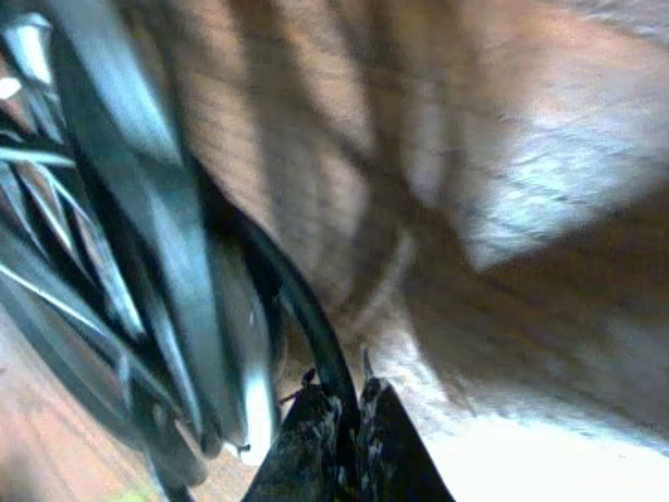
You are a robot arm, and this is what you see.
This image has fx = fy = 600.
Query: Compute the depth of point (598, 324) in camera coordinates.
Options: 0.152 m | 0.080 m
Result: 0.080 m
Query: Estimate the camera's range to point (504, 308).
Options: 0.089 m | 0.050 m | 0.159 m
Result: 0.089 m
Query: For this image, determine the depth of point (464, 254).
Options: 0.015 m | 0.028 m | 0.050 m | 0.091 m
Result: 0.091 m
Query: Measure point (484, 464) to point (464, 254), straight line.
Options: 0.054 m | 0.038 m
Result: 0.038 m
